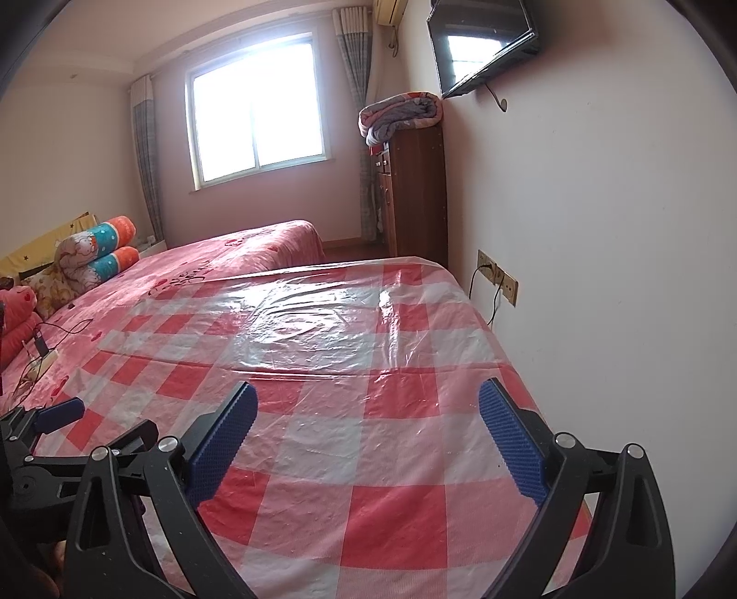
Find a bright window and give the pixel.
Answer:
(258, 110)

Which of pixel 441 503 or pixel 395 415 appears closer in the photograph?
pixel 441 503

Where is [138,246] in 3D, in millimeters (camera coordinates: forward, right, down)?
(2008, -2236, -563)

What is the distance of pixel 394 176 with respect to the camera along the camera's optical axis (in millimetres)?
1426

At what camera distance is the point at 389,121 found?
1243 mm

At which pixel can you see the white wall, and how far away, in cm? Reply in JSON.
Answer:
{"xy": [599, 276], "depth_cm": 45.8}

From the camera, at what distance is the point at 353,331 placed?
30.5cm

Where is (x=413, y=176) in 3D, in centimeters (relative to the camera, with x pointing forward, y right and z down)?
(143.3, 23.5, -70.3)

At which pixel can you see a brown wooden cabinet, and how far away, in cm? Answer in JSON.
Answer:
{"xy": [417, 194], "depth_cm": 148.4}

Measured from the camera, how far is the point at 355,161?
2361 millimetres

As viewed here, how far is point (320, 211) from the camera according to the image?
255.8 centimetres

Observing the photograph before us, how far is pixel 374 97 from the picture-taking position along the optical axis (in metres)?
2.002

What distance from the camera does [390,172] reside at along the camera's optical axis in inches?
56.56

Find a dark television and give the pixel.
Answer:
(482, 44)

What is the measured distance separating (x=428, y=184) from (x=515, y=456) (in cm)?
158.5

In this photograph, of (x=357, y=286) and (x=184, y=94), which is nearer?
(x=357, y=286)

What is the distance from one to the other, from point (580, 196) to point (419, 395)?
584 mm

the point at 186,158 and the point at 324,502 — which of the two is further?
the point at 186,158

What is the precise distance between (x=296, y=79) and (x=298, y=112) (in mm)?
361

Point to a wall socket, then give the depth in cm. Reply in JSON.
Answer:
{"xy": [498, 276], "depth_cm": 100.3}

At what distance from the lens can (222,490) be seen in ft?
0.475

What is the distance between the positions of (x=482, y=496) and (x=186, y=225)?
325.3 cm

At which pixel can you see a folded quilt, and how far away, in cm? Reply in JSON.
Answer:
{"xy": [400, 113], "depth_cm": 122.1}
